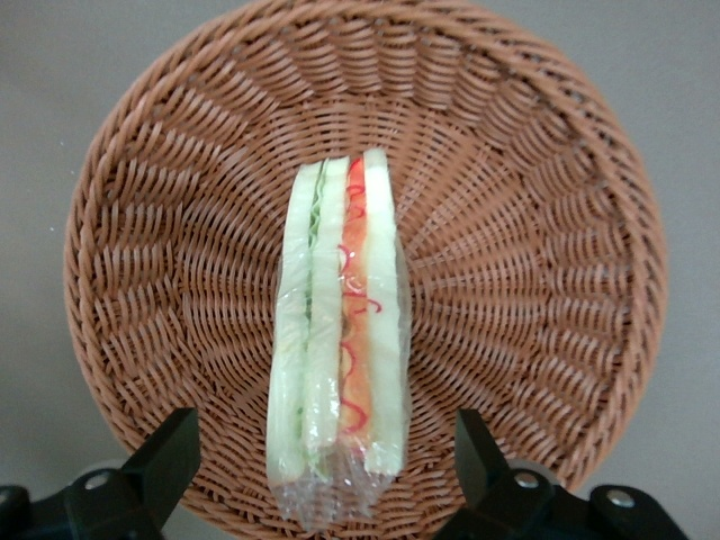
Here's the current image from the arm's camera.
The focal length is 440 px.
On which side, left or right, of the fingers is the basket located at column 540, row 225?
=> right
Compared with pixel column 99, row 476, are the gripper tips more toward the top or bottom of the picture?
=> top
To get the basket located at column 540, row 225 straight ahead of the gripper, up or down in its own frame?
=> up
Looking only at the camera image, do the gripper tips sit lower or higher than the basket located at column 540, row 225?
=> lower
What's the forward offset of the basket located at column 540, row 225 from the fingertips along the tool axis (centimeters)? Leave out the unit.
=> 8.9
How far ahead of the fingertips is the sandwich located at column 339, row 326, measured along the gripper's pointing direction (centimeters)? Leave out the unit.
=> 0.8
